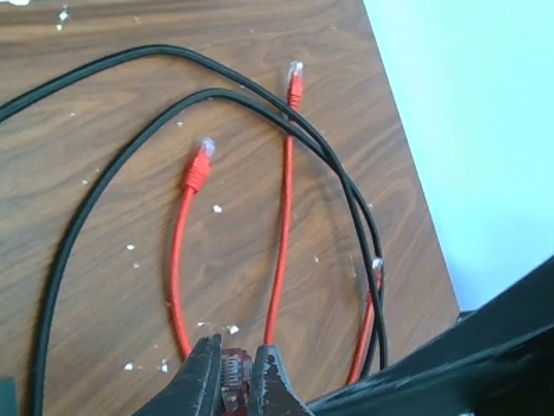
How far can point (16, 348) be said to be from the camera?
245 mm

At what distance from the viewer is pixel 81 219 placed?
28.6 cm

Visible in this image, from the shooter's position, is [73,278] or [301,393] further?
[73,278]

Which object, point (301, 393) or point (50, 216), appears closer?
point (301, 393)

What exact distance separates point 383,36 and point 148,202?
1.490 feet

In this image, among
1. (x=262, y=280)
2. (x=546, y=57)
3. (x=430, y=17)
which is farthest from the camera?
(x=430, y=17)

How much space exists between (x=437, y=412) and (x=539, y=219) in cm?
57.8

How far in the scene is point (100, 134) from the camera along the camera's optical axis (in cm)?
31.3

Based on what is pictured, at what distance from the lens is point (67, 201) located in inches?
11.22

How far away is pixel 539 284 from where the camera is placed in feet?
0.502

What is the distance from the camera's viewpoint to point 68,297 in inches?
10.74

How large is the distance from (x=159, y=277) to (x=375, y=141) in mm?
353

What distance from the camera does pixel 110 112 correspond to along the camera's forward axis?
32.1 cm

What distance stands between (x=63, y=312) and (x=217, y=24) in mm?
253

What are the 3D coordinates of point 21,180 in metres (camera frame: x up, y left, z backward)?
(0.013, 0.126, -0.268)

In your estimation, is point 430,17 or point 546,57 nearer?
point 546,57

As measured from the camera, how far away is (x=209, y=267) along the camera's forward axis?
1.176 ft

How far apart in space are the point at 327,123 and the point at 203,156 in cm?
19.5

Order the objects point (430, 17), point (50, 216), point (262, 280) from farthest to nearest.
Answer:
point (430, 17)
point (262, 280)
point (50, 216)

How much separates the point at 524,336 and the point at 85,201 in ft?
0.748

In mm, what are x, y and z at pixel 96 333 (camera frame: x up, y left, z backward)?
(-66, 96, -280)

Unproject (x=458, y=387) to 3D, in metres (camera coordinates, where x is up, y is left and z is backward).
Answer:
(-0.057, -0.057, -0.167)

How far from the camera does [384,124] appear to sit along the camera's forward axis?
63.6 centimetres
